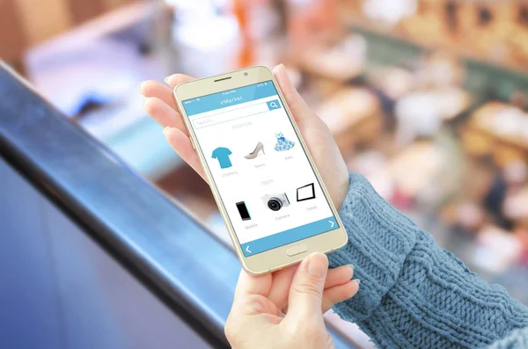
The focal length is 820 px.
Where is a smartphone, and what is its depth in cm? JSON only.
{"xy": [259, 169], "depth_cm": 60.8}
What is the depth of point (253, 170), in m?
0.607
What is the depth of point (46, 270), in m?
0.704
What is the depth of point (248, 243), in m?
0.577
